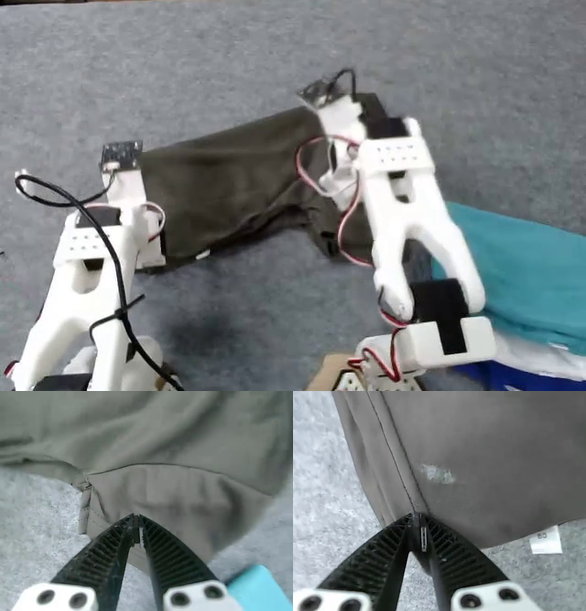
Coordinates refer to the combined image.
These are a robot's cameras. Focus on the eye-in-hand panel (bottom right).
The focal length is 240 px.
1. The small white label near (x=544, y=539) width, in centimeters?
1.8 cm.
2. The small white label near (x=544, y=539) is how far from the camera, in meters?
0.146 m.
